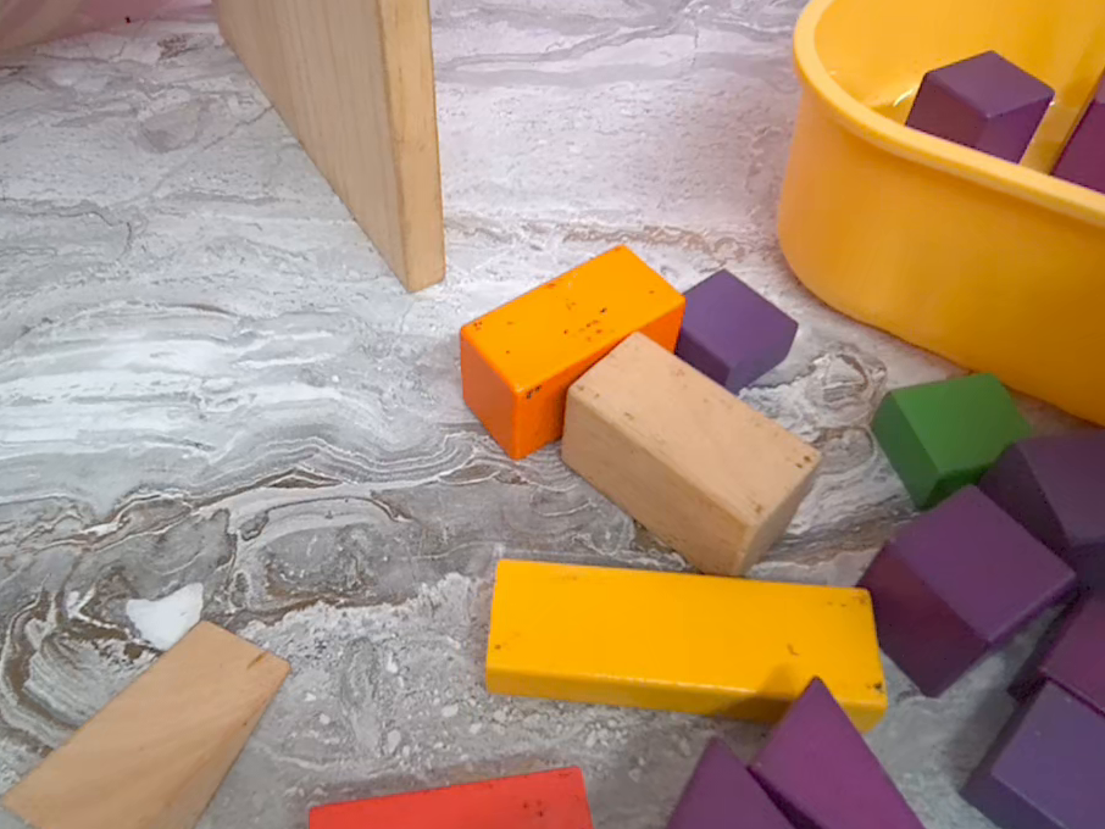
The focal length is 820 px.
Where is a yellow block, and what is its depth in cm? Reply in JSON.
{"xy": [601, 634], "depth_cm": 19.6}
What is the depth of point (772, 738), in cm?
16.7
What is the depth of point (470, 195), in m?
0.310
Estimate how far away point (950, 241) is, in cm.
21.6
